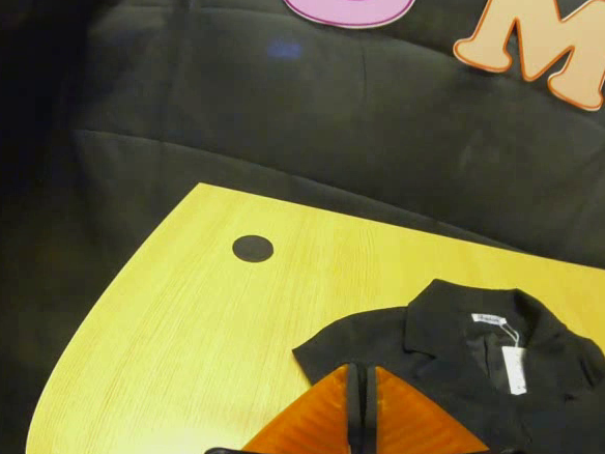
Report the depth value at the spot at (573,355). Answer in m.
0.273 m
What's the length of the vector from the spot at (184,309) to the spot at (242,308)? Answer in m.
0.059 m
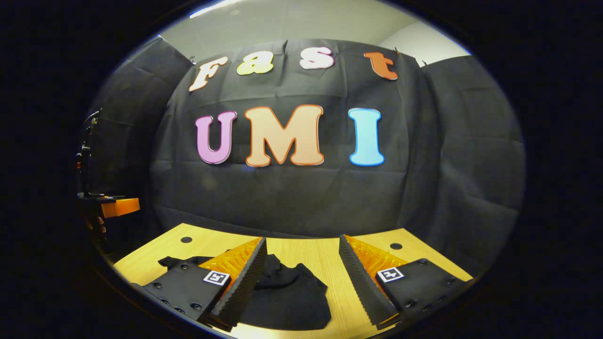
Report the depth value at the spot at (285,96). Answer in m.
0.650 m
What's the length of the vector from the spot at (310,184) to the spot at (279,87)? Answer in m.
0.585 m
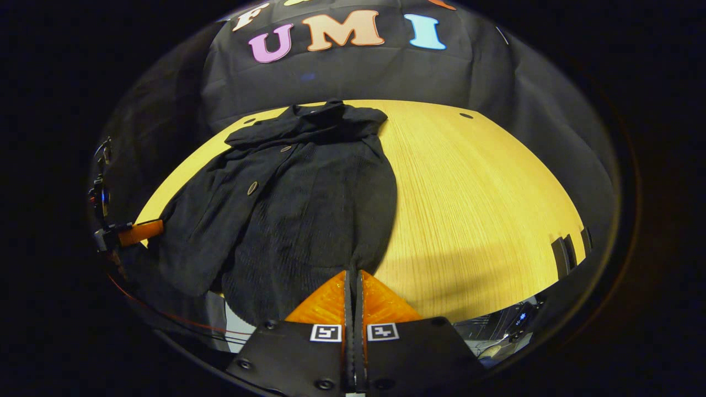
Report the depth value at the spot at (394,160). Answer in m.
0.271 m
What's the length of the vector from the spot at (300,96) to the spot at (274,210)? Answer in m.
0.891 m
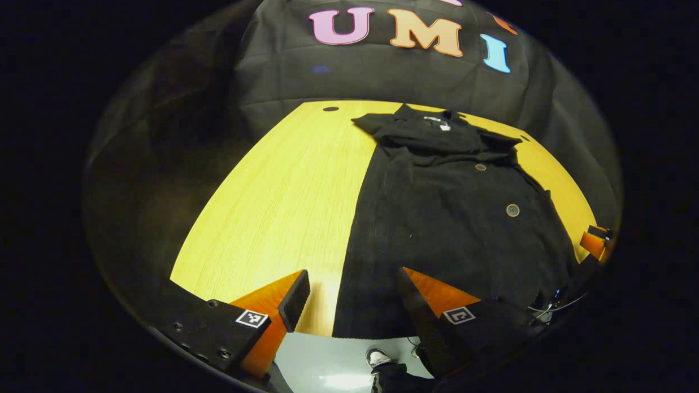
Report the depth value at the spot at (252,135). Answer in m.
0.834 m
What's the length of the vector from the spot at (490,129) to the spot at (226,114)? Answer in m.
1.094 m
